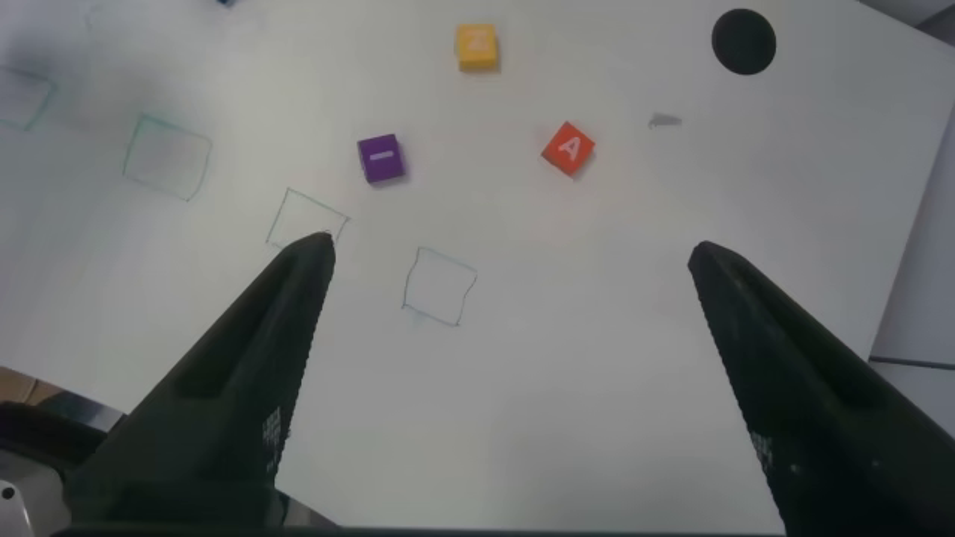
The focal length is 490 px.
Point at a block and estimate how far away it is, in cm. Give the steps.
Pixel: (475, 35)
Edge pixels: (457, 47), (496, 47)
Apparent size = 496 - 457 = 39 px
Real size ~ 3.0 cm
Depth = focal length * real size / apparent size = 490 * 3.0 / 39 = 37.7 cm
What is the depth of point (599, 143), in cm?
40.0
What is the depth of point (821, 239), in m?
0.41
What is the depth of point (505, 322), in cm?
38.4
